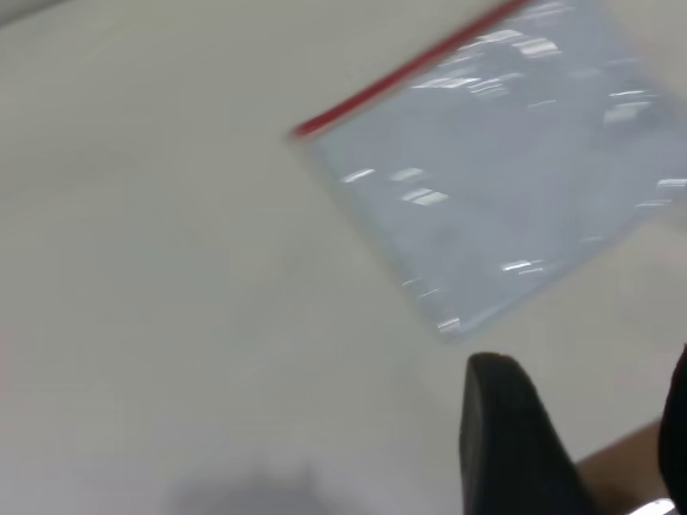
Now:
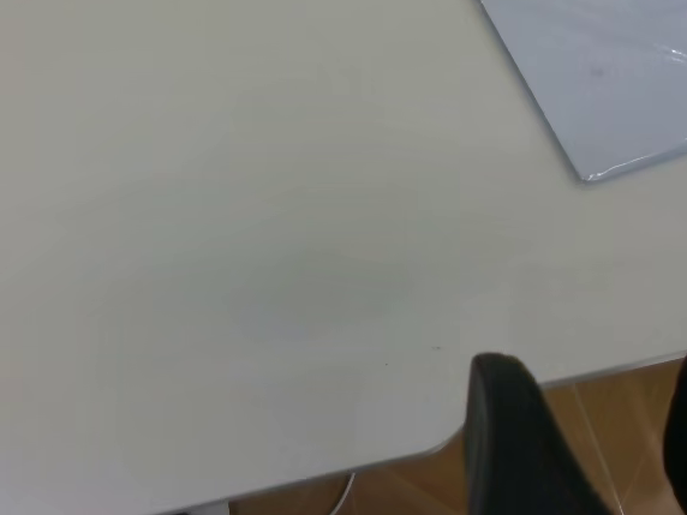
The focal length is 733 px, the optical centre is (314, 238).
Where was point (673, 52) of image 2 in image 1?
[504, 204]
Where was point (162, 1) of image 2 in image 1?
[40, 224]
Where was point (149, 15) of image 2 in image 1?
[31, 242]
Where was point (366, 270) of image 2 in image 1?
[295, 468]
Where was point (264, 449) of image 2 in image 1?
out of view
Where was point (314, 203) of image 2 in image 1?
[235, 412]
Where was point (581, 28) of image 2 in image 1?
[427, 192]
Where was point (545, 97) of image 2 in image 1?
[410, 267]
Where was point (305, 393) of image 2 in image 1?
out of view
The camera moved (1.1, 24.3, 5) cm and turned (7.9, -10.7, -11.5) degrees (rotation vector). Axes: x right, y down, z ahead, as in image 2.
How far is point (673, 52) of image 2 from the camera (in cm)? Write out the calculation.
In image 1: (504, 204)
Lens distortion: small
Without the rotation = (504, 204) rotated by (-7.9, 10.7, 11.5) degrees = (653, 362)
Disparity in y = 362 - 52 = 310 px
Pixels from centre = 362 - 238 = 124 px
Depth = (focal length * move down - pixels from centre * move ahead) / disparity = (733 * 24.3 - 124 * 5) / 310 = (17811.9 - 620) / 310 = 17191.9 / 310 = 55.5 cm
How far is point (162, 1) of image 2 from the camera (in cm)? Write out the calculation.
In image 1: (40, 224)
Lens distortion: small
Without the rotation = (40, 224) rotated by (-7.9, 10.7, 11.5) degrees = (184, 285)
Disparity in y = 285 - 1 = 284 px
Pixels from centre = 285 - 238 = 47 px
Depth = (focal length * move down - pixels from centre * move ahead) / disparity = (733 * 24.3 - 47 * 5) / 284 = (17811.9 - 235) / 284 = 17576.9 / 284 = 61.9 cm
